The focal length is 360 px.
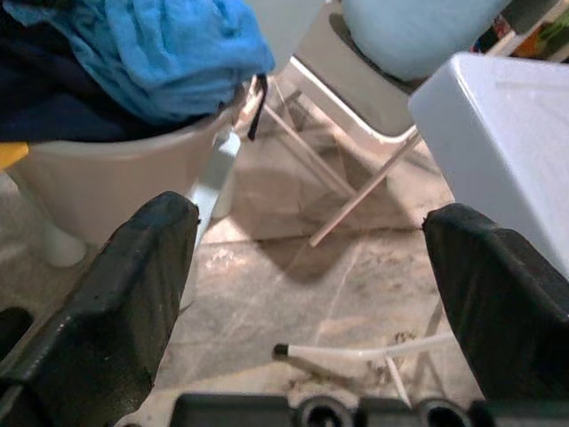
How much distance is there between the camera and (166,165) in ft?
1.221

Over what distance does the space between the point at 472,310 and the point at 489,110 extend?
0.197 meters

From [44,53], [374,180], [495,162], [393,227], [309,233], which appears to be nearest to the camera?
[495,162]

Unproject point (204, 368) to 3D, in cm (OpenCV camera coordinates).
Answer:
(-18.5, 35.9, 80.7)

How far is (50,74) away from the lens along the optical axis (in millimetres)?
309

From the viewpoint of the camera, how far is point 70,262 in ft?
2.652

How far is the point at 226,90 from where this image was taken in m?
0.357

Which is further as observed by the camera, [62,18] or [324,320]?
[324,320]

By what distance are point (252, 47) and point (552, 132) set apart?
278mm

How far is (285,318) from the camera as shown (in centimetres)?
91.3

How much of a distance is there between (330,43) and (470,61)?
61.7cm

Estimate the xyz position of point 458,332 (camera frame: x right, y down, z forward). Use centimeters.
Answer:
(4.2, 3.0, 8.7)

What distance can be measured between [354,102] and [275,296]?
0.516m

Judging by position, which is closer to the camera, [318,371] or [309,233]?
[318,371]

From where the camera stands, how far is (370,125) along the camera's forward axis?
0.717m

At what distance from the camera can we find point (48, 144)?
0.298 metres

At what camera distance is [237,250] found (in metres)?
0.962

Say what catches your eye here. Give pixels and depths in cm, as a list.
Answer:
- white table leg [355,351]: 83.1 cm
